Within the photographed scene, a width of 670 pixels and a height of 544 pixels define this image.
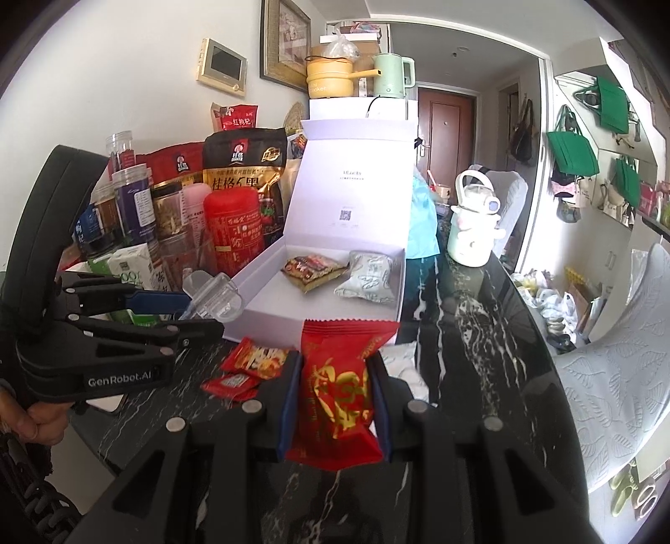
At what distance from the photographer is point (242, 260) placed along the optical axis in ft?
1.391

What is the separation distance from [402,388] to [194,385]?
25.3 cm

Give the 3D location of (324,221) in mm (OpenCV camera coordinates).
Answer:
(-13, -121, 447)

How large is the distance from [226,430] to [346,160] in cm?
49.3

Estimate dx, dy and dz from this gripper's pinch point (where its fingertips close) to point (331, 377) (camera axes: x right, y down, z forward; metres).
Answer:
(-0.001, -0.002, -0.031)

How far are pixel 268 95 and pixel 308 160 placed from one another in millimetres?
627

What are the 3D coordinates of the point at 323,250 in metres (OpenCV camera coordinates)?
(-0.016, -0.070, 0.457)

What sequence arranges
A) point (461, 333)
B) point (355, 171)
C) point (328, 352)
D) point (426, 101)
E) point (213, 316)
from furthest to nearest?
1. point (426, 101)
2. point (355, 171)
3. point (461, 333)
4. point (213, 316)
5. point (328, 352)

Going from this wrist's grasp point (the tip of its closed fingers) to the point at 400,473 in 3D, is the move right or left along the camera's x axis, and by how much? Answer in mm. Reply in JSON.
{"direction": "right", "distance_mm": 57}

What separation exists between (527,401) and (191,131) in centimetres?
84.1

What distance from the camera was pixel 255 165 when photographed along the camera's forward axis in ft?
1.471

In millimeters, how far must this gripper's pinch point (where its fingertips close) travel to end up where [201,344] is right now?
87

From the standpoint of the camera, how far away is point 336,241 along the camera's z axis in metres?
0.443

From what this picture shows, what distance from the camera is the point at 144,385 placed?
0.087 meters

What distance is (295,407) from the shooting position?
3.53 inches

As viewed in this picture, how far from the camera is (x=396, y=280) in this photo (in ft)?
1.239

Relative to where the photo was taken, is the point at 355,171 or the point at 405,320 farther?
the point at 355,171

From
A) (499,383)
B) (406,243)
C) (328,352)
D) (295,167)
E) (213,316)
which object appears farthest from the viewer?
(295,167)

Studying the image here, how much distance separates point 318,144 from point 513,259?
210.1 centimetres

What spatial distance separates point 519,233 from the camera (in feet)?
5.635

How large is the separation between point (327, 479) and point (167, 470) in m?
0.173

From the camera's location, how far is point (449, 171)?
342.9 centimetres

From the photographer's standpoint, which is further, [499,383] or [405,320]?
[405,320]

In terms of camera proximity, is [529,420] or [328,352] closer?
[328,352]

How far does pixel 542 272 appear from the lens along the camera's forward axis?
1663 millimetres

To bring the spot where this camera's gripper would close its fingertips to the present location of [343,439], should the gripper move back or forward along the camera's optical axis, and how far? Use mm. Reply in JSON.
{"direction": "back", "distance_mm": 43}

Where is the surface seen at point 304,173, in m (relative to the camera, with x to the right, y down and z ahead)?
(-0.054, -0.229, 0.470)
